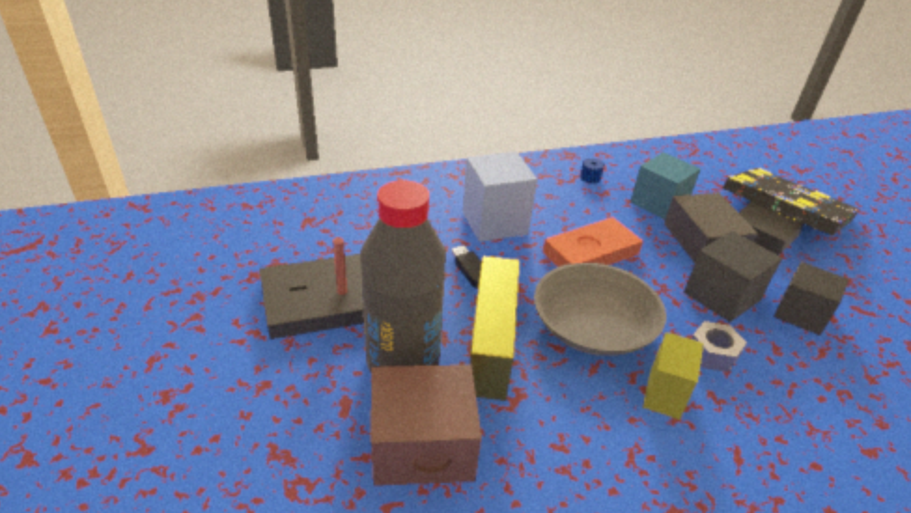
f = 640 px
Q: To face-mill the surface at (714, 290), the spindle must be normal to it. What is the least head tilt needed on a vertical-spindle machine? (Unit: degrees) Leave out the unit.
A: 90
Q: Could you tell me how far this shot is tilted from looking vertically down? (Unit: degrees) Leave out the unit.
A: 52
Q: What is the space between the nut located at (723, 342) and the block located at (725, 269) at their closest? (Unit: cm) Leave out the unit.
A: 2.5
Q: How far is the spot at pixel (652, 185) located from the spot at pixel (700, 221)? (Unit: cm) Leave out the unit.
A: 6.7
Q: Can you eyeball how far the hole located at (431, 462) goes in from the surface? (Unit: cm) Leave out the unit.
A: 0.4
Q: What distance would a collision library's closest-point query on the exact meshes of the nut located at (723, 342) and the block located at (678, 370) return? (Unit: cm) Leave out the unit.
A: 1.9
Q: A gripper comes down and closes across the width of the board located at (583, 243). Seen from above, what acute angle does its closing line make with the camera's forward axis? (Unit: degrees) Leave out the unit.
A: 30
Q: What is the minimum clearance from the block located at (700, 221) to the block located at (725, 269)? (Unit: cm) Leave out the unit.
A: 0.9
